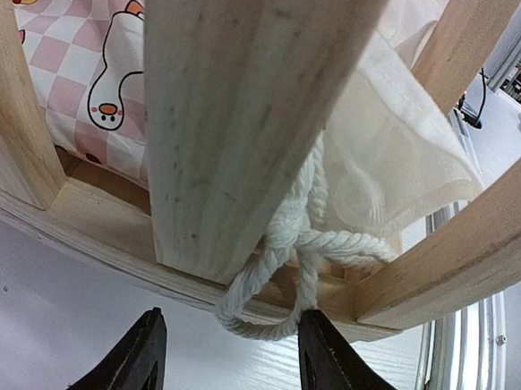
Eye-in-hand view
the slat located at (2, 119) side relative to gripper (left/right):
Left
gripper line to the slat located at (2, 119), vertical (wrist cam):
2.9 inches up
